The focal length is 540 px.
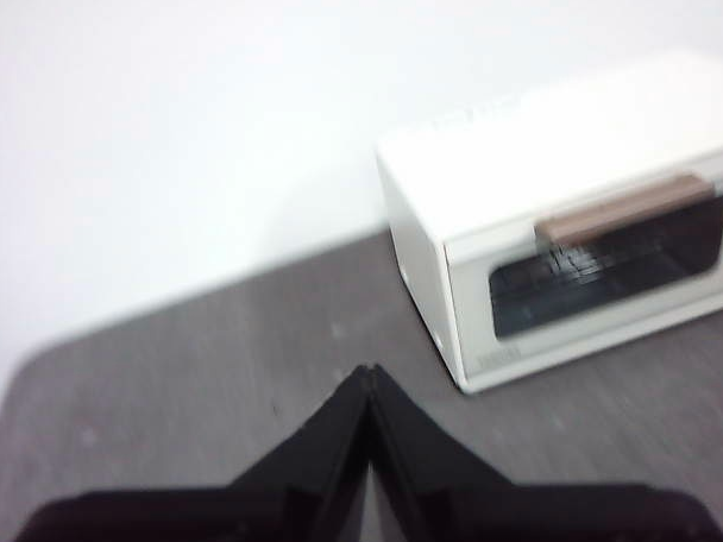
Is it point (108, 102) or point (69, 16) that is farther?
point (108, 102)

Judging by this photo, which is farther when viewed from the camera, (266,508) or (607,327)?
(607,327)

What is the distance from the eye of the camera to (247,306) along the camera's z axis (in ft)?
2.463

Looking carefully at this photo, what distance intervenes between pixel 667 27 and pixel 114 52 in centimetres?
73.5

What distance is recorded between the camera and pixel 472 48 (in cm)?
71.3

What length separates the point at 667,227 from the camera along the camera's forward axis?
462 millimetres

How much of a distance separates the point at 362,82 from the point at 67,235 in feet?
1.419

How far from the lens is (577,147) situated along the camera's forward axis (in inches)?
18.63

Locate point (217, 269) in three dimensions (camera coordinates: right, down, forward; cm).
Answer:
(-21.1, -0.3, 79.3)

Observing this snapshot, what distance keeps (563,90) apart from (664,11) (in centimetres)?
32.3

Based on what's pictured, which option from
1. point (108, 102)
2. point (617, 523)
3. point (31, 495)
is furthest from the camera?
point (108, 102)

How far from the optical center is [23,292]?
73.5 cm

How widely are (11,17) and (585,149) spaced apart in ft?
1.979

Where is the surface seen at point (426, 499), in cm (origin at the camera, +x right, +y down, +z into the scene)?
(0.8, 2.9, 6.7)

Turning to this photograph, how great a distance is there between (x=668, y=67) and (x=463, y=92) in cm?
25.8

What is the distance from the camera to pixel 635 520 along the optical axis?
52mm

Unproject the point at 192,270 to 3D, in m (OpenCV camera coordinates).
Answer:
(-0.245, -0.001, 0.784)

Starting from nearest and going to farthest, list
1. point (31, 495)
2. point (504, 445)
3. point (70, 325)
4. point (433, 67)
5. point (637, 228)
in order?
point (637, 228) → point (504, 445) → point (31, 495) → point (433, 67) → point (70, 325)

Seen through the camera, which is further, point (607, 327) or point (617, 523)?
point (607, 327)

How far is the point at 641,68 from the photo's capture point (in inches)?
22.59

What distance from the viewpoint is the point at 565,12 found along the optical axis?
2.347 feet

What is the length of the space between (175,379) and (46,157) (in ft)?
1.017

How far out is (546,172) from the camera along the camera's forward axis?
0.454 m
